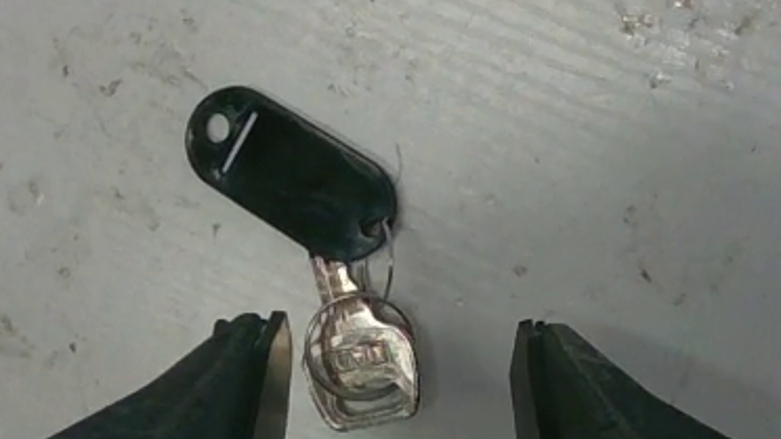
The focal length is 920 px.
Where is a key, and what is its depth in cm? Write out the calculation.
Location: (360, 360)
Opposite edges: (343, 263), (370, 424)
Size in the image = √((370 - 343)² + (424 - 263)²) = 163 px
Actual size ≈ 3.4 cm
Depth = focal length · actual size / size in the image = 920 · 3.4 / 163 = 19.2 cm
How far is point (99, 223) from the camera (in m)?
0.20
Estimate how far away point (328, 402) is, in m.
0.19
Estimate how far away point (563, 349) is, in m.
0.12
